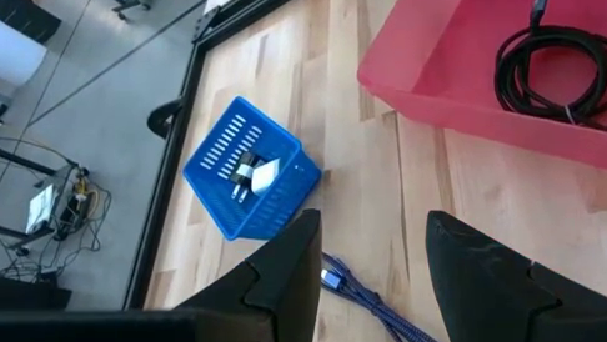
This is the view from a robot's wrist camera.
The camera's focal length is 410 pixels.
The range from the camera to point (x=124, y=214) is 252.9cm.
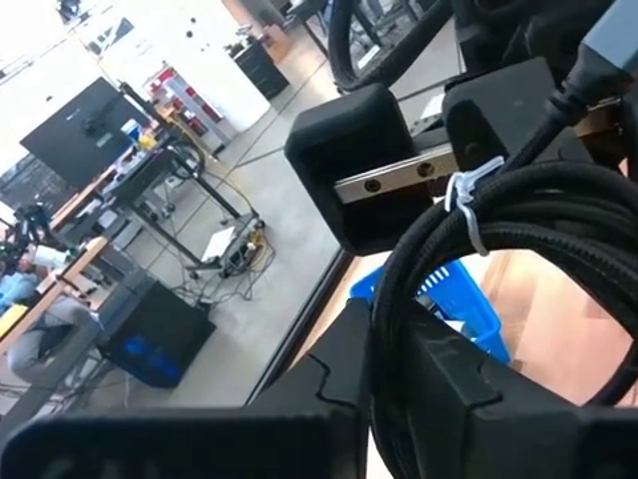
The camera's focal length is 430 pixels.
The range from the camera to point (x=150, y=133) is 301.2cm.
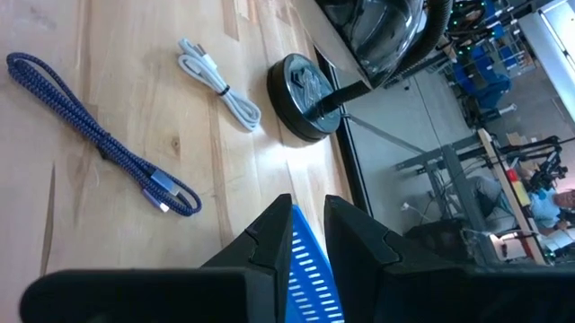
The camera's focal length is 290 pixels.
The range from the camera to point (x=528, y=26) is 431.9cm.
